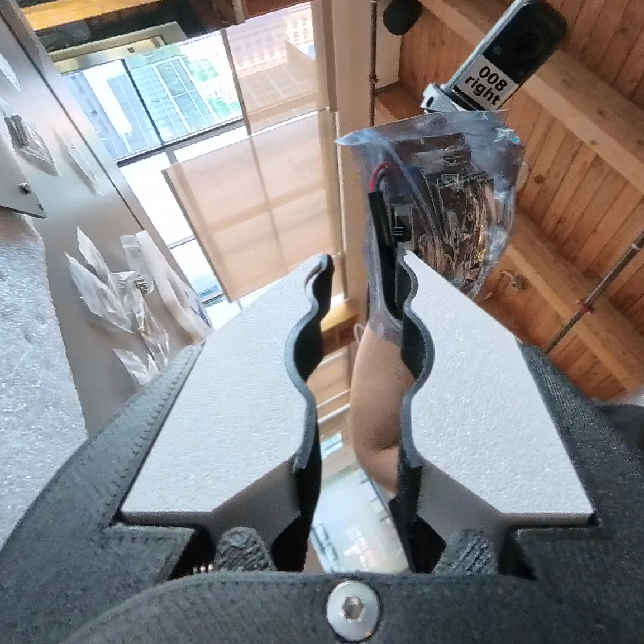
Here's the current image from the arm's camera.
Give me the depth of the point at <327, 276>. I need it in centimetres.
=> 12.6 centimetres
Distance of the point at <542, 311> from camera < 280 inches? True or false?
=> true
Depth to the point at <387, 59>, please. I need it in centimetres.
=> 394.8 centimetres
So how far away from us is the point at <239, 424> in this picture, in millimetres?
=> 80 millimetres
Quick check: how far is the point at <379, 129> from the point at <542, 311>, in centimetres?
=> 408.2 centimetres
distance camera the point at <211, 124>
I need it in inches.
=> 162.6 inches
